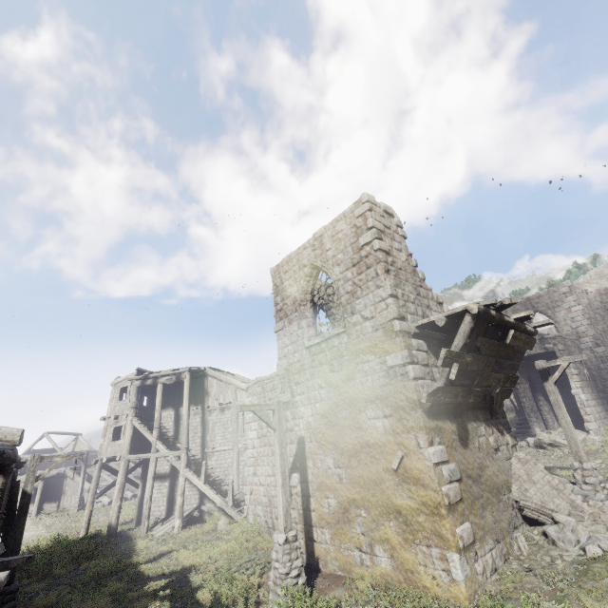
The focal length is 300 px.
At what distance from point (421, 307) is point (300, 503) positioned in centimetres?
791

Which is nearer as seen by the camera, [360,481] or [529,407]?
[360,481]

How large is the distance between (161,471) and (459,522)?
70.9 ft

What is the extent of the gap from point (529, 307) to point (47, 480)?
4864cm

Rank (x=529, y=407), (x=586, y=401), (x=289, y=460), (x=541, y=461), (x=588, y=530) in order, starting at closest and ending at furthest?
(x=588, y=530) < (x=289, y=460) < (x=541, y=461) < (x=586, y=401) < (x=529, y=407)

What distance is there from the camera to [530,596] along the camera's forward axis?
635 cm

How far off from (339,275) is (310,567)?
962cm

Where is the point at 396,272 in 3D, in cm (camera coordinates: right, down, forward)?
(307, -105, 1007)

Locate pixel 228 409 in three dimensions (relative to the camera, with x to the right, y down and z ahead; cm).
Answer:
(-561, 787, 2258)

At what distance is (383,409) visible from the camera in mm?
8688

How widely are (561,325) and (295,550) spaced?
27407 mm

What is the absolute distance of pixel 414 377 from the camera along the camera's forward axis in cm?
827

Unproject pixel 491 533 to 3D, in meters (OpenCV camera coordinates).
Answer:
(4.83, 5.91, 7.83)

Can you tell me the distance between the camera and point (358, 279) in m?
10.3

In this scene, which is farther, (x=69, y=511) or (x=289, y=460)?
(x=69, y=511)

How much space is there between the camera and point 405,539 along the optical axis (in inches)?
297

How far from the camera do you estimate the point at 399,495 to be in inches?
310

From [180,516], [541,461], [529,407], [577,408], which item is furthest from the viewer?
[577,408]

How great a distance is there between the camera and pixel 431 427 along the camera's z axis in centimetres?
791

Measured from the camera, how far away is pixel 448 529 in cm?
688

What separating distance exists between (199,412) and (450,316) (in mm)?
20450

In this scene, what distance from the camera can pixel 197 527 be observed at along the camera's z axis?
18609 millimetres

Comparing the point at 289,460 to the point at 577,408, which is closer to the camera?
the point at 289,460
